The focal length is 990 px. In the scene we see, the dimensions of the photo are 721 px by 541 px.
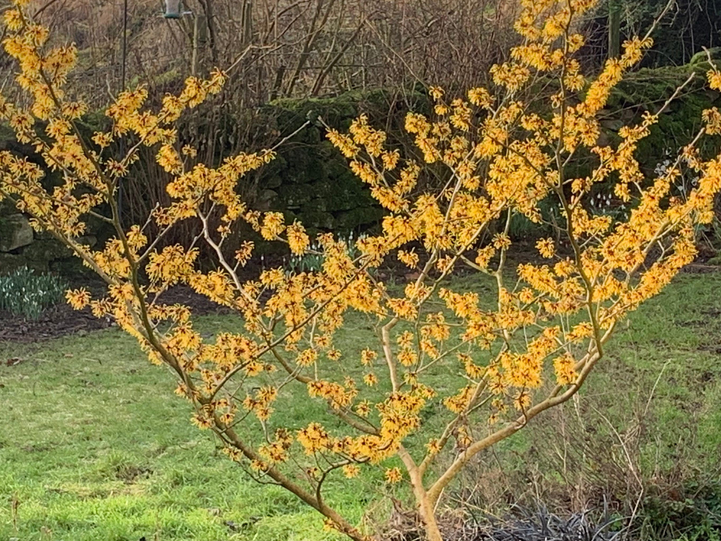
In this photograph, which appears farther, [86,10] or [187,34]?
[86,10]

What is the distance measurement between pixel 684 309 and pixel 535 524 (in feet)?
14.1

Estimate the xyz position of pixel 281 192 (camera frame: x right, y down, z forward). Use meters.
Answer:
(-0.67, -0.66, 8.39)

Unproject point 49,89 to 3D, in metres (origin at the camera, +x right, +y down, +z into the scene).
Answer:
(-0.62, -0.36, 1.99)

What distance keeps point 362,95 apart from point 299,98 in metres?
0.57

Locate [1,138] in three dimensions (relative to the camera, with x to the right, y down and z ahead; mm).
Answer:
(-2638, -970, 7334)

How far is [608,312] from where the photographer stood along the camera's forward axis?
8.50ft

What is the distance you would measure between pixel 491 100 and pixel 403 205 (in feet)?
1.48

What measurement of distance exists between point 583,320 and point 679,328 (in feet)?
2.43

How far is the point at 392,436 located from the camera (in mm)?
2333

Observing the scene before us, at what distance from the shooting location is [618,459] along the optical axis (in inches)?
128

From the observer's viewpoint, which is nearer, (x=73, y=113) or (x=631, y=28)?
(x=73, y=113)

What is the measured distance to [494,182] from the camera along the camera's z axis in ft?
8.65

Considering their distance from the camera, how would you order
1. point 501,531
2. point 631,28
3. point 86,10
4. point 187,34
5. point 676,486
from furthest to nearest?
1. point 631,28
2. point 86,10
3. point 187,34
4. point 676,486
5. point 501,531

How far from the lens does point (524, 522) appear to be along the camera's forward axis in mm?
2759

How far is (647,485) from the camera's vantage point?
10.6 ft

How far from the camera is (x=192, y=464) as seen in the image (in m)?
4.02

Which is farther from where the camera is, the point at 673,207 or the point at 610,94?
the point at 610,94

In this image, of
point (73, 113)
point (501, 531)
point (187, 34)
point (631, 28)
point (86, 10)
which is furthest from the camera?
point (631, 28)

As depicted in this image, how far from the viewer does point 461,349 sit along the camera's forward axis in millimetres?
5767

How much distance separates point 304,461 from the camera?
4.07 metres

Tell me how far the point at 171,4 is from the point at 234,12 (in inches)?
86.8

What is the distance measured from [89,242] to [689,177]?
558 cm
